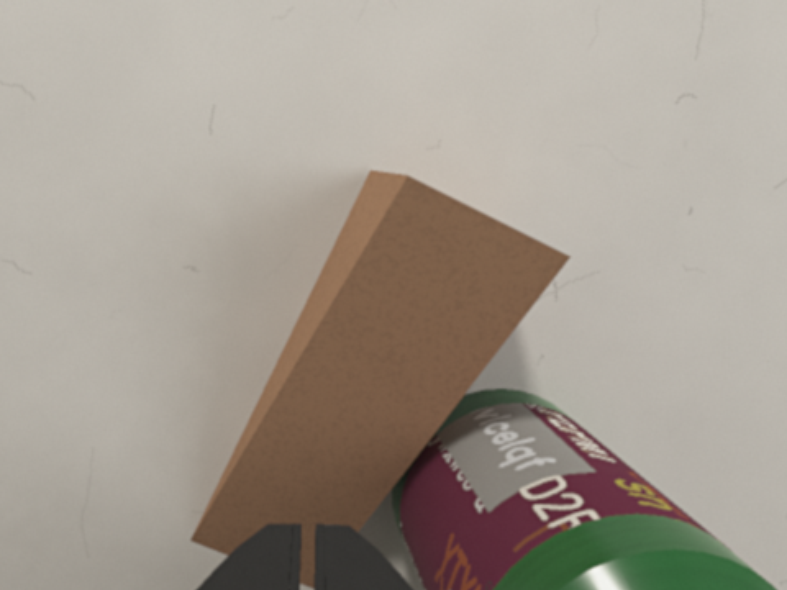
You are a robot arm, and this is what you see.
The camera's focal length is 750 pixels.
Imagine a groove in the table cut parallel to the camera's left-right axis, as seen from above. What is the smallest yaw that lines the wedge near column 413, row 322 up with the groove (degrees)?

63

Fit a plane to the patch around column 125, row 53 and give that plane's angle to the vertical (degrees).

90

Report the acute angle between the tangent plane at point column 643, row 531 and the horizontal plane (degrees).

90

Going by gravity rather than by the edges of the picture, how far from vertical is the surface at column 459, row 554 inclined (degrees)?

0

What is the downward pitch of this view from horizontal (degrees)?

75

